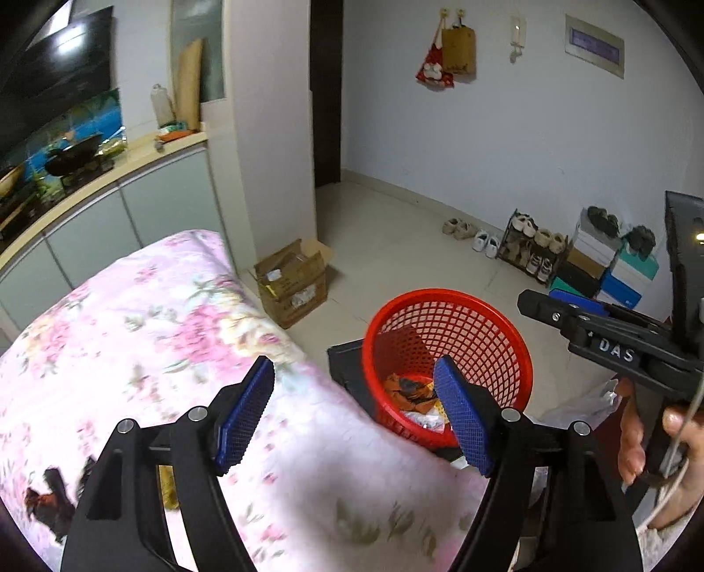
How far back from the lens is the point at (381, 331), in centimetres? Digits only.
32.9
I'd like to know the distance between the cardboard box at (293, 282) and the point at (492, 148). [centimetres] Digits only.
147.7
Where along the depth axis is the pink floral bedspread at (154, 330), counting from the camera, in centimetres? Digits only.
26.3
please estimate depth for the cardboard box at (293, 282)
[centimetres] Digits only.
103.6
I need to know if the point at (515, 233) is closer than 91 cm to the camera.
nope
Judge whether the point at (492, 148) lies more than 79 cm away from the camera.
yep
